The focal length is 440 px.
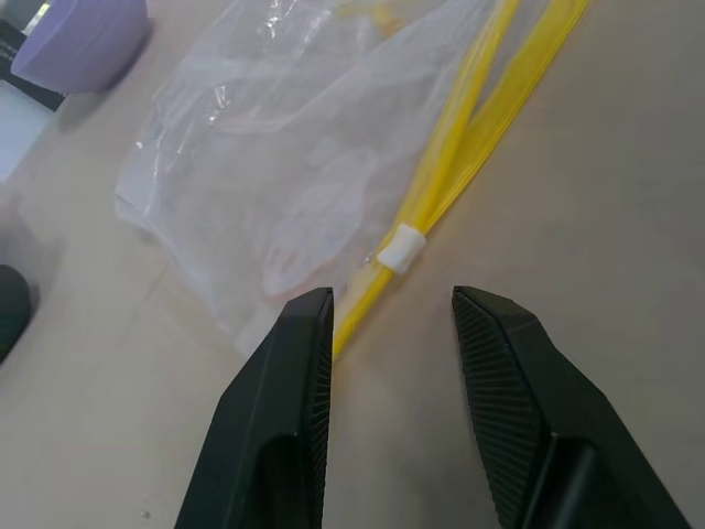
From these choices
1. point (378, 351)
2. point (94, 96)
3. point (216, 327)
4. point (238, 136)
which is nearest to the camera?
point (378, 351)

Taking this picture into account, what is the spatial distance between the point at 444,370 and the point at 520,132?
0.208 ft

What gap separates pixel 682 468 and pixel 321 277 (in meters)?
0.091

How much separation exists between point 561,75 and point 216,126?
0.148m

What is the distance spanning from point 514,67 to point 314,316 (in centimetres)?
8.9

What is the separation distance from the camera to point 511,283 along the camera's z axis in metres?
0.091

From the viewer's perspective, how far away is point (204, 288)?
0.161 meters

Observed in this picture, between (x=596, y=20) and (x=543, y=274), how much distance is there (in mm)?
73

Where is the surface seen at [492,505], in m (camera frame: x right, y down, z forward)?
(0.025, 0.043, 0.076)

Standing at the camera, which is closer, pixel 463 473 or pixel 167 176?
pixel 463 473

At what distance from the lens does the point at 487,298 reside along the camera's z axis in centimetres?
9.6

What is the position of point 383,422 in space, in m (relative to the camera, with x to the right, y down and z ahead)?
(0.007, 0.035, 0.096)

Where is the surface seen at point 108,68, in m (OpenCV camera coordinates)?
(-0.194, -0.158, 0.342)

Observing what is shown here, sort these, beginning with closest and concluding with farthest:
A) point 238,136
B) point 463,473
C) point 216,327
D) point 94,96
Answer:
point 463,473 → point 216,327 → point 238,136 → point 94,96

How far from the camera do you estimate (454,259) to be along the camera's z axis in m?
0.103

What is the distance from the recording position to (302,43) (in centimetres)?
18.6

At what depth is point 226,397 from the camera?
6.7 centimetres

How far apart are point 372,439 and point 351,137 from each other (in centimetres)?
9.5

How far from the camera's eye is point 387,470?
9.1 cm

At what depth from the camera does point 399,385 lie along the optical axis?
0.323ft

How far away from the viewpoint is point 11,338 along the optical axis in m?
0.230

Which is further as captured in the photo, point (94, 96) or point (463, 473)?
point (94, 96)

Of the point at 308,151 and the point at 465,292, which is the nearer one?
the point at 465,292
